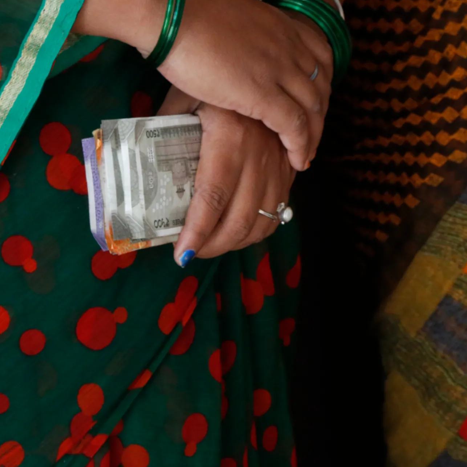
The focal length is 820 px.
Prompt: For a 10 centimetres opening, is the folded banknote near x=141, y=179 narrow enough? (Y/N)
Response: Y

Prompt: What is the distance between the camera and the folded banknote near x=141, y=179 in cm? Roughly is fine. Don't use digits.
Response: forty-three centimetres

